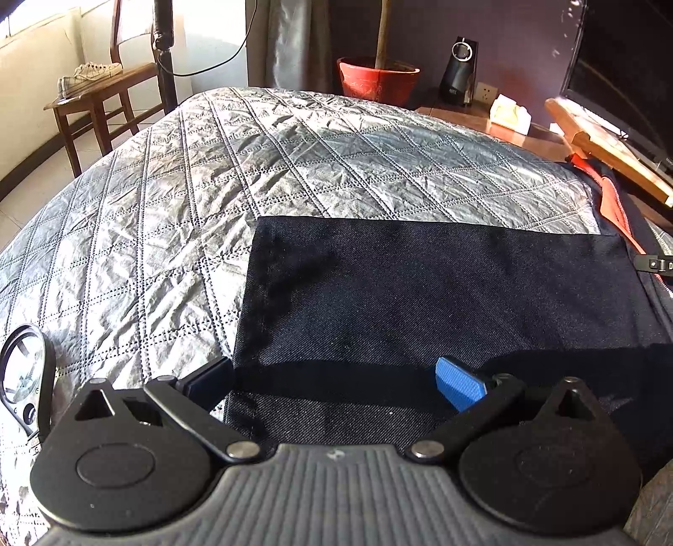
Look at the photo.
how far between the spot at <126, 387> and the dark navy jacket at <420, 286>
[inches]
7.6 in
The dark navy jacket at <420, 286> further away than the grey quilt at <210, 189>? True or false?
False
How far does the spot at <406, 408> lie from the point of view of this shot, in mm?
149 mm
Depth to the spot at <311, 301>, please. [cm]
18.6 cm
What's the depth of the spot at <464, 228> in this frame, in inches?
9.3 in
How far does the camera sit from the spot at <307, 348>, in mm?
167 mm
